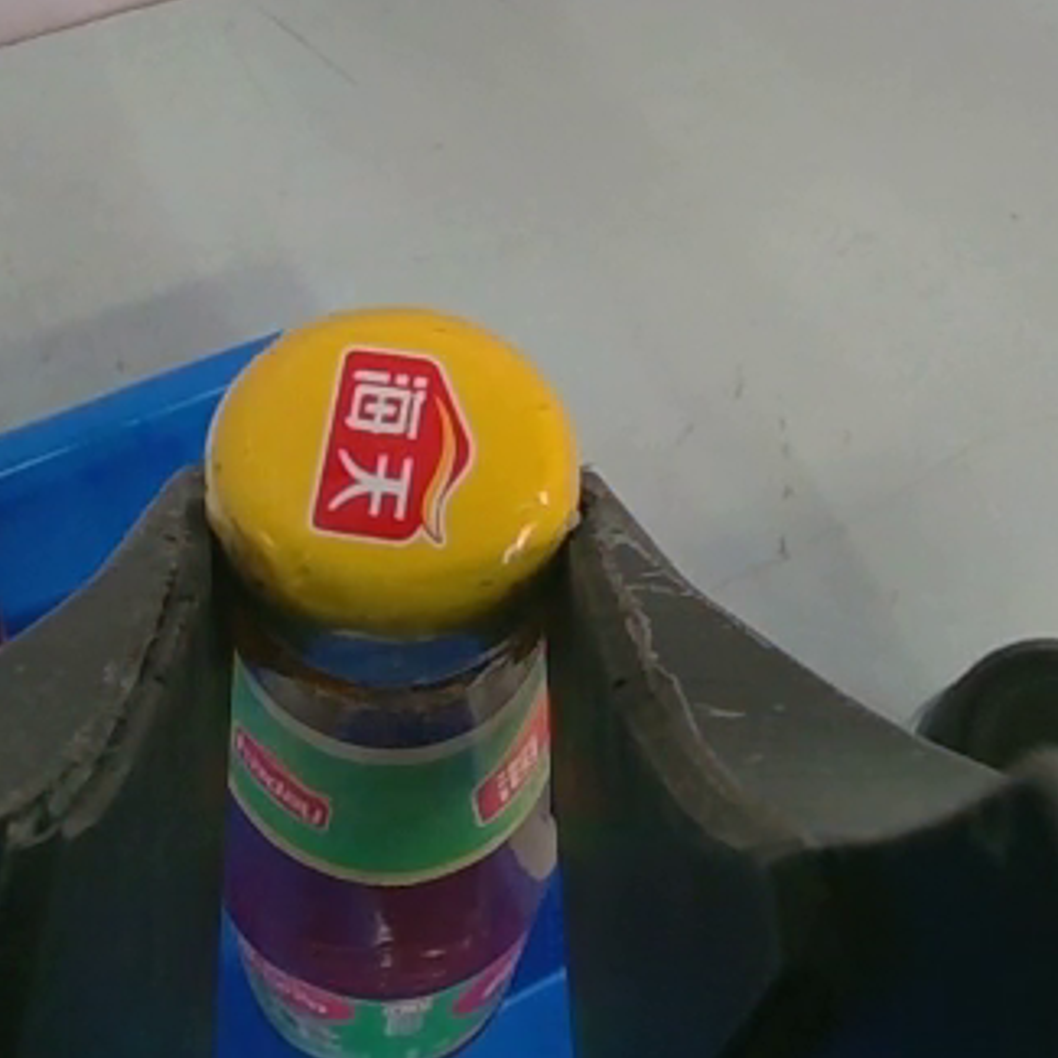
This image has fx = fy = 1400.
Let me know the depth of the yellow cap near (392, 450). Measure in mm. A rough figure will do. Digits only. 120
How wide is the yellow cap near (392, 450), for grasping purposes? Measure in mm. A rough figure will do. Digits only. 32
